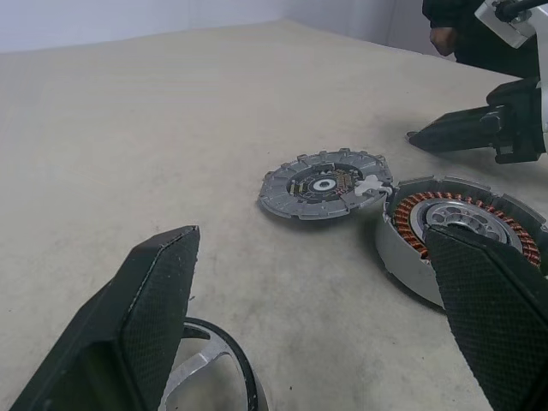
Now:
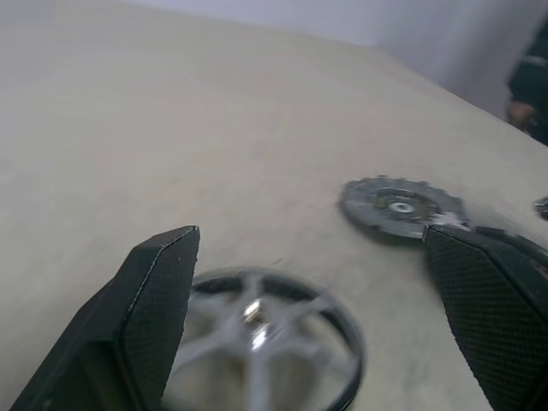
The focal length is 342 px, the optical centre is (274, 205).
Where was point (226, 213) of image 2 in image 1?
hidden
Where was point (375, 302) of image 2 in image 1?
[309, 305]
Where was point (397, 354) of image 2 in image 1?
[341, 359]
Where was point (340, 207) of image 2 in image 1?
[258, 206]
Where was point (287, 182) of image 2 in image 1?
[196, 198]
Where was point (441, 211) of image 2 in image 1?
[363, 176]
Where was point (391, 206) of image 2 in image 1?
[313, 187]
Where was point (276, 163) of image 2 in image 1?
[182, 179]
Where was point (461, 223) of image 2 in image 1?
[384, 184]
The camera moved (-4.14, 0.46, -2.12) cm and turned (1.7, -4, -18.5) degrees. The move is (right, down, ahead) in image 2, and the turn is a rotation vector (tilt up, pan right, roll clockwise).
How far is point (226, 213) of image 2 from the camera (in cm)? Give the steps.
Match in image 1: hidden, so can't triangulate
Depth by eye ≈ 20.1 cm
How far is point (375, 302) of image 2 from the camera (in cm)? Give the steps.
Match in image 1: (309, 305)
Lens distortion: small
With the camera's turn undone = (309, 305) rotated by (-1.7, 4, 18.5) degrees = (297, 327)
Parallax in x = 297 - 375 = -78 px
Pixels from centre = 297 - 274 = 23 px
Depth = (focal length × move right - pixels from centre × move ahead) / parallax = (342 × (-4.14) - 23 × (-2.12)) / (-78) = (-1415.88 - (-48.76)) / (-78) = -1367.12 / (-78) = 17.5 cm
